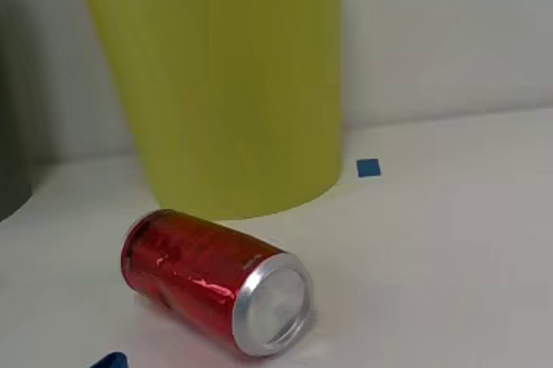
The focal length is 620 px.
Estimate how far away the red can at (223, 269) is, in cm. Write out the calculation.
Actual size ≈ 5.4 cm
Edge pixels: (197, 330), (240, 232)
Size in pixels = √((240 − 197)² + (330 − 232)²) = 107 px
Depth = focal length × actual size ÷ size in pixels = 620 × 5.4 ÷ 107 = 31.3 cm
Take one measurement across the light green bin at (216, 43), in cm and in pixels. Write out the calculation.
Actual size ≈ 16.8 cm
Edge pixels: (104, 54), (341, 35)
Size in pixels = √((341 − 104)² + (54 − 35)²) = 238 px
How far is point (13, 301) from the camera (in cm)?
37.4
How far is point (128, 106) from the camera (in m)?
0.444
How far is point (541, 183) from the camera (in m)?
0.468
